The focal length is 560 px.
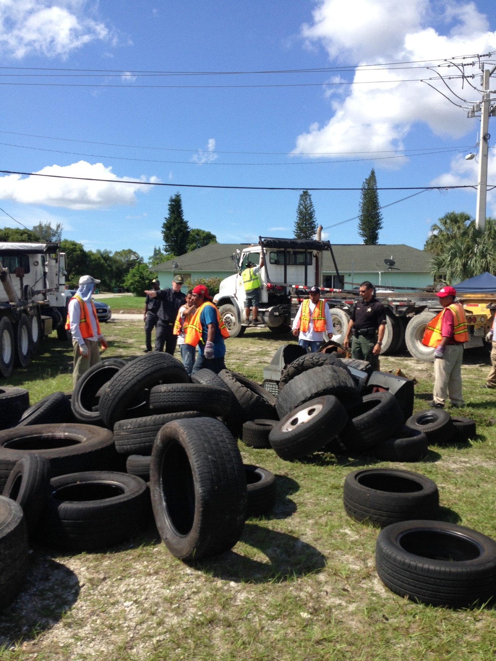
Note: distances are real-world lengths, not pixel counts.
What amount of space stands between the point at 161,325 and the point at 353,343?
4.31m

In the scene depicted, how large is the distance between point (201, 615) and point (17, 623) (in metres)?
1.01

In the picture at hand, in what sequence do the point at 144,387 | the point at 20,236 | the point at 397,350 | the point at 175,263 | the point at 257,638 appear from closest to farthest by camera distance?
the point at 257,638, the point at 144,387, the point at 397,350, the point at 175,263, the point at 20,236

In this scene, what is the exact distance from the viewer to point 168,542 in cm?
373

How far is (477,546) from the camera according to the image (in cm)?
352

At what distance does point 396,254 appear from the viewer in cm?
4716

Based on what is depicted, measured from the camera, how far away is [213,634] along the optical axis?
297 centimetres

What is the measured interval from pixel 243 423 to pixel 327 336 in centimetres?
327

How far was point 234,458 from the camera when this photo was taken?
359cm

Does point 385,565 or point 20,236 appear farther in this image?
point 20,236

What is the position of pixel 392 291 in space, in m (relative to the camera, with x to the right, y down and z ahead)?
(4.58, -1.25, 17.64)

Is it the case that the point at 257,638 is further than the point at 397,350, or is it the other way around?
the point at 397,350

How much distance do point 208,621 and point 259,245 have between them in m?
14.8

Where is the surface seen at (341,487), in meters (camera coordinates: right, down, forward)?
(0.85, 1.44, 5.09)

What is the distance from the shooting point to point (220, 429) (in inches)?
149

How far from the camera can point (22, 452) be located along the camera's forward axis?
4.67 metres

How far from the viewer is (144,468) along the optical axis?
4535 millimetres

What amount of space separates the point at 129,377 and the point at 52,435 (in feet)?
3.04

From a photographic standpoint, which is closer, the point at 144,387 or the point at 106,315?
the point at 144,387

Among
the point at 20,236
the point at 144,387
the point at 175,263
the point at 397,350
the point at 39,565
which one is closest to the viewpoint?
the point at 39,565

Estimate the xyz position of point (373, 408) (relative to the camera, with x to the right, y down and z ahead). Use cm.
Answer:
(136, 85, 605)

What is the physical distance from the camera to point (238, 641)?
115 inches

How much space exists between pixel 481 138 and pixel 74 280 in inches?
1919
